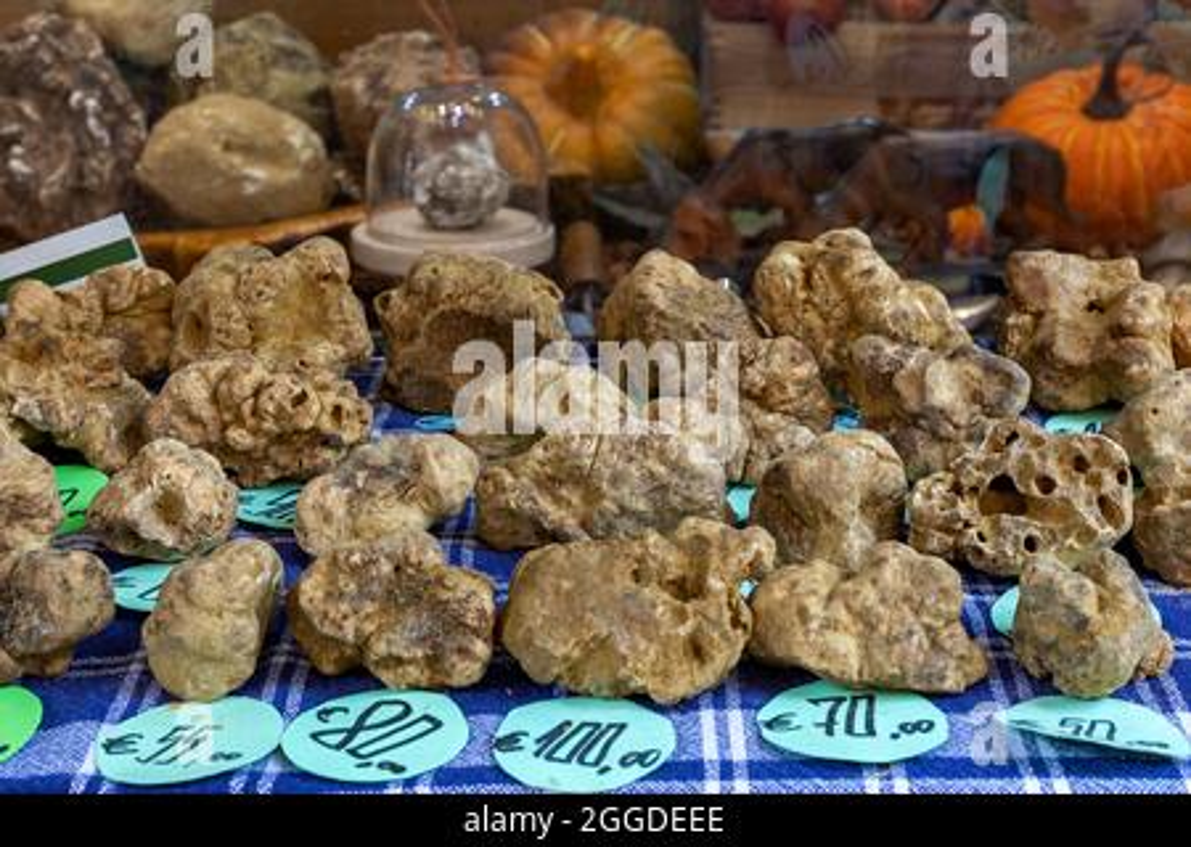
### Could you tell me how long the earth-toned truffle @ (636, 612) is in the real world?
roughly 2.7 inches

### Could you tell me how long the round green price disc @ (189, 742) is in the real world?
roughly 1.8 inches

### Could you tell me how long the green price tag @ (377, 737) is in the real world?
roughly 1.8 inches

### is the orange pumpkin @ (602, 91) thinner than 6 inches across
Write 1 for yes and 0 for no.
1

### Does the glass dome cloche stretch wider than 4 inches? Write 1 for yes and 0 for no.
0

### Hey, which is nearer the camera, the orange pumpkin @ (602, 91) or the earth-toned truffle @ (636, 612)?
the earth-toned truffle

